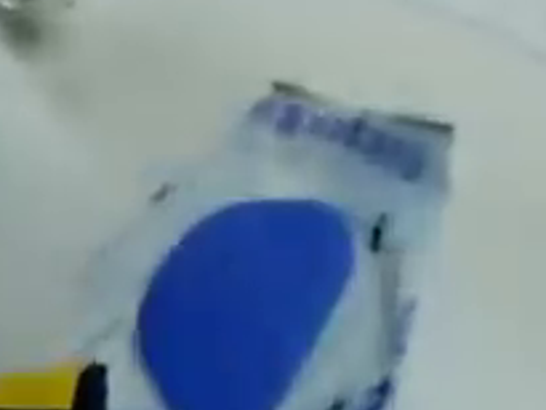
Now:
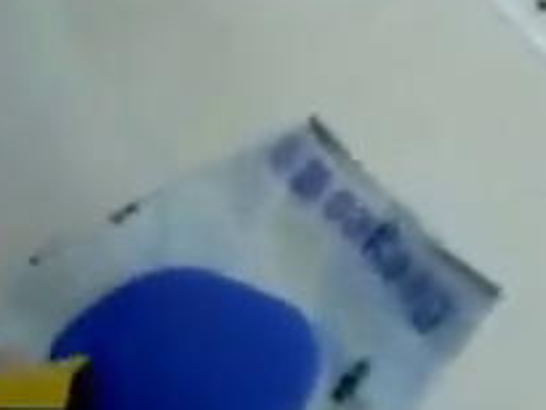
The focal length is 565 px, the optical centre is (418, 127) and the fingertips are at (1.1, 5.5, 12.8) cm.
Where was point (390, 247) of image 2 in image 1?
[366, 134]
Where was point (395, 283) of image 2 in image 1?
[379, 155]
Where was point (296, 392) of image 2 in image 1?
[344, 259]
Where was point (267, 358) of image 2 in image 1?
[311, 243]
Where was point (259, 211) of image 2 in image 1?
[262, 151]
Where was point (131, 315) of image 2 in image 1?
[196, 254]
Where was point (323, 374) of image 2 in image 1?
[357, 237]
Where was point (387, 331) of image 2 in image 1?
[389, 190]
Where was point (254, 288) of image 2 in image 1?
[281, 200]
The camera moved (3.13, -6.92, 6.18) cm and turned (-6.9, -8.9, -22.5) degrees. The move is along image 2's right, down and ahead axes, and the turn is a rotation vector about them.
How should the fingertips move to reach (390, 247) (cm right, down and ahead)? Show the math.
Match in image 1: (366, 134)
Lens distortion: small
Without the rotation = (366, 134) rotated by (6.9, 8.9, 22.5) degrees = (466, 64)
Shift in y = 64 - 247 = -183 px
Pixels from centre = 64 - 127 = -63 px
Depth = (focal length * move down - pixels from centre * move ahead) / shift = (565 * (-6.92) - (-63) * 6.18) / (-183) = (-3909.8 - (-389.34)) / (-183) = -3520.46 / (-183) = 19.2 cm
Right of the camera = (x - centre x) * depth / focal length = (390 - 418) * 19.2 / 565 = -1.0 cm
Down from the camera = (y - centre y) * depth / focal length = (247 - 127) * 19.2 / 565 = 4.1 cm
Offset = (right, down, depth) - fingertips = (-1.0, 4.1, 19.2) - (1.1, 5.5, 12.8) = (-2.1, -1.4, 6.4) cm
Between the fingers? no
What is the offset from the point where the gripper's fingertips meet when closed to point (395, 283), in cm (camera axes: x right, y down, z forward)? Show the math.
Match in image 1: (379, 155)
Lens distortion: small
Without the rotation = (379, 155) rotated by (6.9, 8.9, 22.5) degrees = (470, 88)
Shift in y = 88 - 283 = -195 px
Pixels from centre = 88 - 127 = -39 px
Depth = (focal length * move down - pixels from centre * move ahead) / shift = (565 * (-6.92) - (-39) * 6.18) / (-195) = (-3909.8 - (-241.02)) / (-195) = -3668.78 / (-195) = 18.8 cm
Right of the camera = (x - centre x) * depth / focal length = (395 - 418) * 18.8 / 565 = -0.8 cm
Down from the camera = (y - centre y) * depth / focal length = (283 - 127) * 18.8 / 565 = 5.2 cm
Offset = (right, down, depth) - fingertips = (-0.8, 5.2, 18.8) - (1.1, 5.5, 12.8) = (-1.9, -0.3, 6.0) cm
Between the fingers? no
